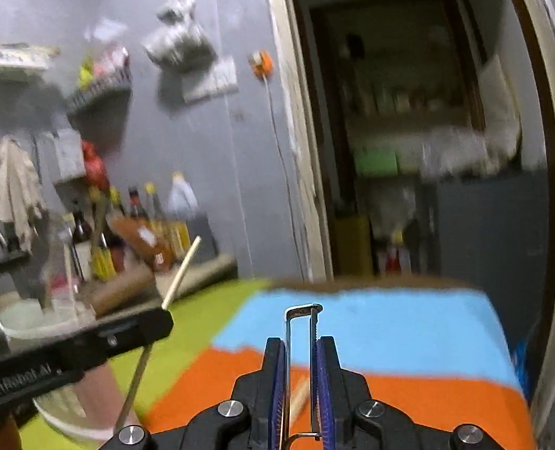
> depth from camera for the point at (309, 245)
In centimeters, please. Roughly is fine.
Around 83 cm.
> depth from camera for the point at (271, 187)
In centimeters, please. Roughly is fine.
Around 83 cm.
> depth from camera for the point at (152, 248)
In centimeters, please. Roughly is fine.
Around 81 cm.
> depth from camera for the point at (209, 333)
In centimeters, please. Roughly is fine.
Around 42 cm.
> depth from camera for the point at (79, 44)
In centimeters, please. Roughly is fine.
Around 93 cm.
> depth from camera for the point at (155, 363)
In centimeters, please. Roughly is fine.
Around 36 cm.
